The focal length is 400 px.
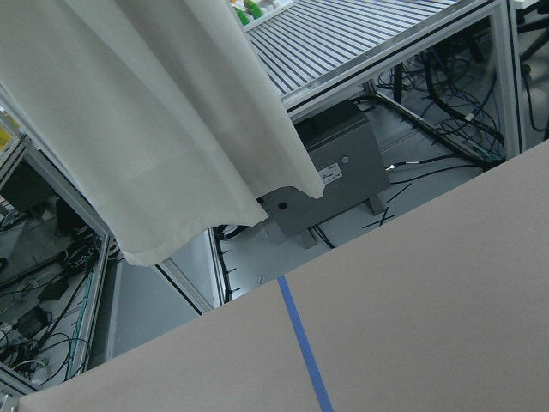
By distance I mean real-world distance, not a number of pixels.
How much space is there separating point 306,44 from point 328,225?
0.694m

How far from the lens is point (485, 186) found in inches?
18.37

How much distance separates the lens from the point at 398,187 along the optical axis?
1.590m

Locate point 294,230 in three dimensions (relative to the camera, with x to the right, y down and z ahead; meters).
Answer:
(0.075, 0.085, 1.482)

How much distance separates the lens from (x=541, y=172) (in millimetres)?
446

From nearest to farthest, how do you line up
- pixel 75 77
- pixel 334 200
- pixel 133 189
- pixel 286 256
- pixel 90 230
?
pixel 75 77, pixel 133 189, pixel 334 200, pixel 286 256, pixel 90 230

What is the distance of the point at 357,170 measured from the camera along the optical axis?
1.395m

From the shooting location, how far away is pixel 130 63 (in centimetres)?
77.4

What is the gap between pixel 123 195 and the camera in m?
0.975

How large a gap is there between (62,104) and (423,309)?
826mm

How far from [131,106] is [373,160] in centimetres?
82.9

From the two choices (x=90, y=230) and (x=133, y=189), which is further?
(x=90, y=230)

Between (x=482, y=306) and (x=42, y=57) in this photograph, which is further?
(x=42, y=57)

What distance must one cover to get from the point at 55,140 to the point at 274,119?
0.477m

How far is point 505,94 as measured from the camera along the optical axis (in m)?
1.137

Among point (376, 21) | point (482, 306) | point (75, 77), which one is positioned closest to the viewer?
point (482, 306)

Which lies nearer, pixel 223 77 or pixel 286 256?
pixel 223 77

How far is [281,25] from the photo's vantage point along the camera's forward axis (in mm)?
1467

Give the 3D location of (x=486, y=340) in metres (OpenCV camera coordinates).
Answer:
(0.181, 0.113, 0.339)

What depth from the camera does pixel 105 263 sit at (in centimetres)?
207.6

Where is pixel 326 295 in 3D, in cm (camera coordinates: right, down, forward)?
(5.8, 9.8, 44.5)

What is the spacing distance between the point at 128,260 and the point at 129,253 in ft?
0.107

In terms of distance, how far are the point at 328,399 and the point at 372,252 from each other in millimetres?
173
